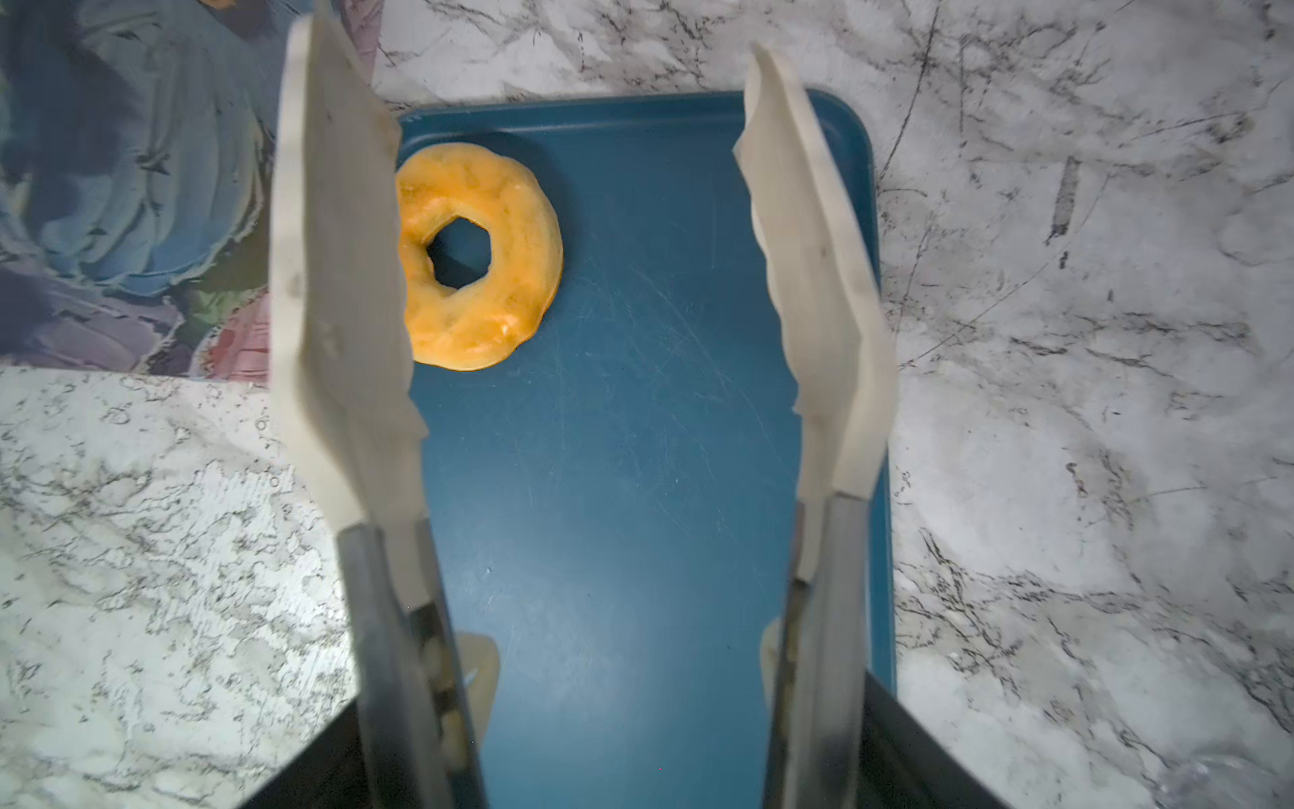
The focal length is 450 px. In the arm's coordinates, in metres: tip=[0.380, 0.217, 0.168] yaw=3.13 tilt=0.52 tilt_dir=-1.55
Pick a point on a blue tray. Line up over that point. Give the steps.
Blue tray: pixel (613, 453)
Where the gripper would land: (628, 505)
Gap right in the image ≈ -0.008 m
Gap up in the image ≈ 0.026 m
Image right, in the arm's axes = (cos(yaw), sin(yaw)) = (cos(3.13), sin(3.13)) = (-1.000, 0.012)
Image up, in the arm's axes = (-sin(yaw), cos(yaw)) = (-0.012, -1.000)
Move = gap right · image right + gap up · image up = -0.008 · (-1.000, 0.012) + 0.026 · (-0.012, -1.000) = (0.008, -0.026) m
Goal = tip + move = (0.380, 0.217) + (0.008, -0.026) = (0.388, 0.191) m
Length of the move = √(0.008² + (-0.026)²) = 0.027 m
Lined up before moving (within 0.02 m)? 0.027 ≥ 0.02, so no
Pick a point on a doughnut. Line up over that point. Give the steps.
Doughnut: pixel (455, 181)
Where the gripper would land: (628, 505)
Gap right in the image ≈ -0.084 m
Gap up in the image ≈ 0.151 m
Image right, in the arm's axes = (cos(yaw), sin(yaw)) = (cos(3.13), sin(3.13)) = (-1.000, 0.012)
Image up, in the arm's axes = (-sin(yaw), cos(yaw)) = (-0.012, -1.000)
Move = gap right · image right + gap up · image up = -0.084 · (-1.000, 0.012) + 0.151 · (-0.012, -1.000) = (0.082, -0.152) m
Goal = tip + move = (0.380, 0.217) + (0.082, -0.152) = (0.462, 0.065) m
Length of the move = √(0.082² + (-0.152)²) = 0.173 m
Lined up before moving (within 0.02 m)? 0.173 ≥ 0.02, so no
